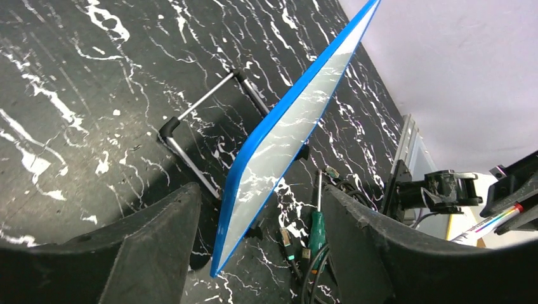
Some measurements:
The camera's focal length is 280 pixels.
Compared with the green-handled screwdriver at 316,242, the marker at 486,226 is, in distance from the camera, closer.
Carrying the green-handled screwdriver at 316,242 to the marker at 486,226 means a horizontal move to the right in the frame.
